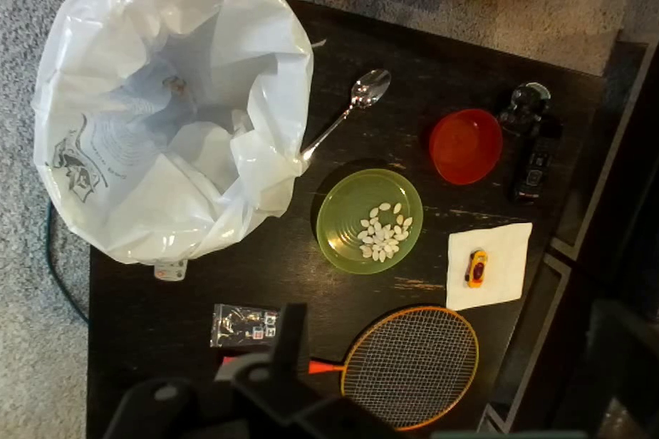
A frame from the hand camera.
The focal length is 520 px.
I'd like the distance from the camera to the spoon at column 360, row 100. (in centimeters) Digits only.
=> 79.1
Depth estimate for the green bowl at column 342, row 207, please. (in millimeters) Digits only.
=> 858
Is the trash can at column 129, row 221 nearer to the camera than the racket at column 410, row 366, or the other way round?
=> trash can
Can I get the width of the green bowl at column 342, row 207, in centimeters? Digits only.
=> 19.1
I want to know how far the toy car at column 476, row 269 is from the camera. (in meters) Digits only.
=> 0.984
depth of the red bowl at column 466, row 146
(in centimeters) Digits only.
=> 86.5
